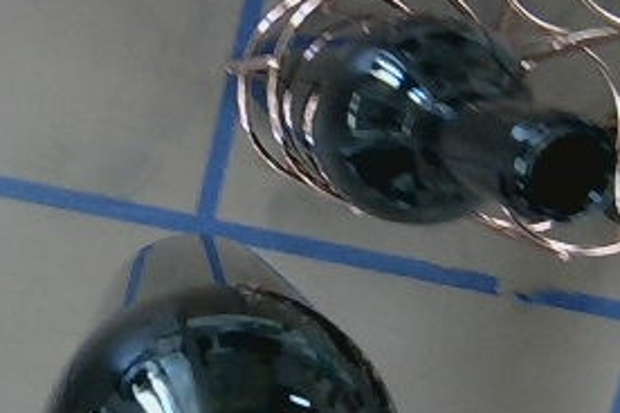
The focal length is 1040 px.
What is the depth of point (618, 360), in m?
0.537
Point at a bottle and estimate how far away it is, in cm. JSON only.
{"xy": [421, 126], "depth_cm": 31.6}
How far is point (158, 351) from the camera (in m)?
0.192
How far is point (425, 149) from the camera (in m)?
0.316
